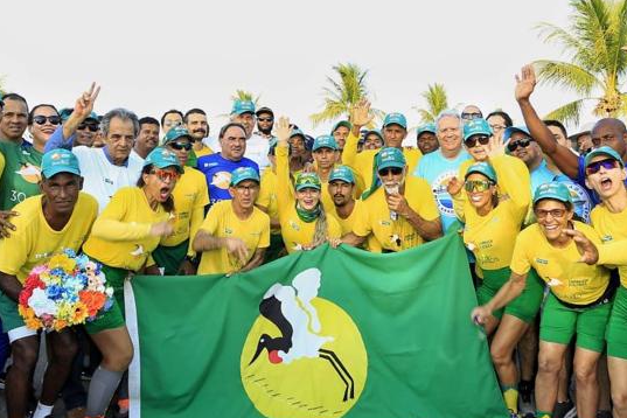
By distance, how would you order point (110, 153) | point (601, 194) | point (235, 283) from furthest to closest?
point (110, 153)
point (235, 283)
point (601, 194)

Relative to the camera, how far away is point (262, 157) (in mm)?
9266

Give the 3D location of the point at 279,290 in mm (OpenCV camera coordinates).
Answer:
(-297, 725, 5261)

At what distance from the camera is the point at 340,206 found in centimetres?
607

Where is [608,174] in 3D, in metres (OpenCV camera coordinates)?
(2.27, -0.27, 4.30)

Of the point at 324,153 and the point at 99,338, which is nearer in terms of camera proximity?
the point at 99,338

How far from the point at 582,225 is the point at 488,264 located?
1116mm

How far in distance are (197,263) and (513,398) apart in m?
3.40

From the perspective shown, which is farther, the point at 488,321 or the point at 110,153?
the point at 110,153

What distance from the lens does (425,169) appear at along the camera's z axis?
6.95 m

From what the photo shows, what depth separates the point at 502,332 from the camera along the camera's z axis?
513cm

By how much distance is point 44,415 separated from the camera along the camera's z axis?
4921 millimetres

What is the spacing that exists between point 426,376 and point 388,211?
5.60ft

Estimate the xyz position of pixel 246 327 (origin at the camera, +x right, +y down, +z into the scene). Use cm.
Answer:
(-57, 103, 513)

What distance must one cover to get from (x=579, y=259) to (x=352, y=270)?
1.97 meters

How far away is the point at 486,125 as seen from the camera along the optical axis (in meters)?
5.69

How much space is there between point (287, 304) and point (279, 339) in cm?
31

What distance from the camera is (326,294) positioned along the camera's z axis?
529 centimetres

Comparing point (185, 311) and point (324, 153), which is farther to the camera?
point (324, 153)

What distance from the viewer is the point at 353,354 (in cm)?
514

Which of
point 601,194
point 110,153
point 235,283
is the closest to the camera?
point 601,194

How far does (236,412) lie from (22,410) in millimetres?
1625

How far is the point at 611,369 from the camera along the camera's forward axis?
4230 mm
